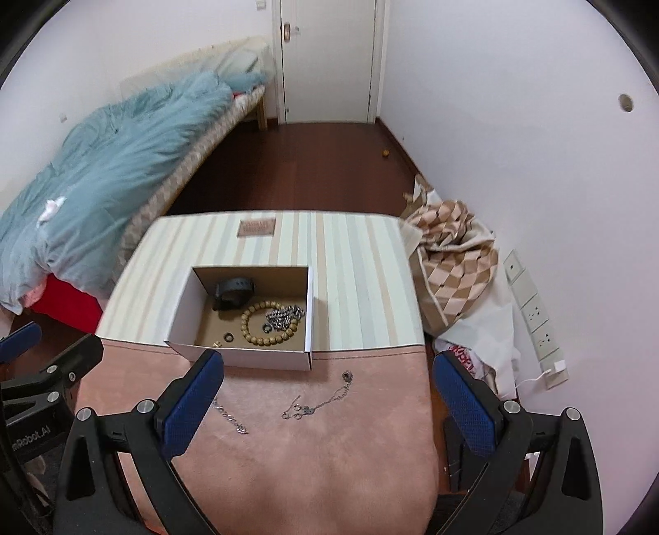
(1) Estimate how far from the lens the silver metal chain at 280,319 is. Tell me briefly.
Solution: Estimated at 35.5 cm.
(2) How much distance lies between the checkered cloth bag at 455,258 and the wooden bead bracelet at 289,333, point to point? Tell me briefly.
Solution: Around 64.2 cm.
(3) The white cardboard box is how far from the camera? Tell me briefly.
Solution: Close to 33.5 cm.
